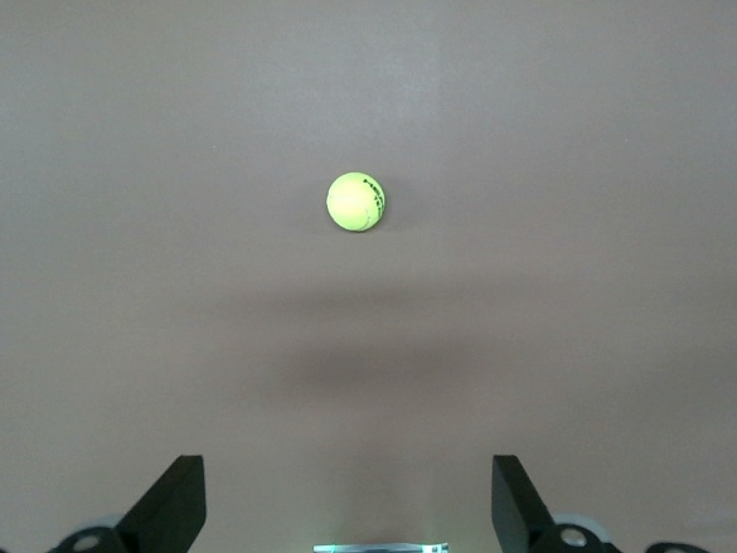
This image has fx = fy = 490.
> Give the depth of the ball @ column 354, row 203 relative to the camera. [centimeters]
53.7 centimeters
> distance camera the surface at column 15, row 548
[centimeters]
70.3 centimeters
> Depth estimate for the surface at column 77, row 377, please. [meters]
0.644 meters
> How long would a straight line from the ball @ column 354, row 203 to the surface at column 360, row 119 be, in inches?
4.2 inches
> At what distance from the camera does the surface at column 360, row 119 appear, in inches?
22.3 inches
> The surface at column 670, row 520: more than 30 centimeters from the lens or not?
yes
